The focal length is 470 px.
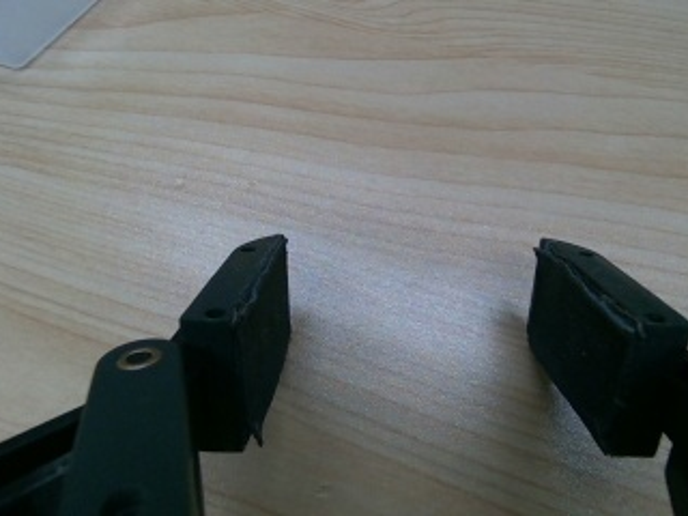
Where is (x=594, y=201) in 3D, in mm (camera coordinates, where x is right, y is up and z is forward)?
(69, 16, 124)

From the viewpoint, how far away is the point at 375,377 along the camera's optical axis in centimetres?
10.4

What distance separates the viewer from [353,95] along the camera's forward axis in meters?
0.146

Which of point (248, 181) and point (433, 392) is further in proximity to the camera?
point (248, 181)

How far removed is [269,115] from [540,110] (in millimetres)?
83

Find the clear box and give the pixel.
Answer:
(1, 26)

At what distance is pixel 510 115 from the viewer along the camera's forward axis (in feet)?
0.459

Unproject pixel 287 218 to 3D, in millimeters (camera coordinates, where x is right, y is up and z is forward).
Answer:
(-15, 11, 125)

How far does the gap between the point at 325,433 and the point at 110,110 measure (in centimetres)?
11.7

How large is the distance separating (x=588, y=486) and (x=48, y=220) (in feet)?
0.473

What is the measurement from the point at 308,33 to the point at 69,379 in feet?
0.419

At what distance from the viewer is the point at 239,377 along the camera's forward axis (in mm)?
68

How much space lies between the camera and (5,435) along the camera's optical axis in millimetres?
102

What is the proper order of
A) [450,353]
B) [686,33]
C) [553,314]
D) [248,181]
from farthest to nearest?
[686,33] > [248,181] > [450,353] > [553,314]

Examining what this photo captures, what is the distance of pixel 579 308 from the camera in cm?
7.5

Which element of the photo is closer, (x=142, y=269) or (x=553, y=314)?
(x=553, y=314)

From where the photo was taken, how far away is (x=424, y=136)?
137 mm

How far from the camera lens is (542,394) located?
0.100 metres
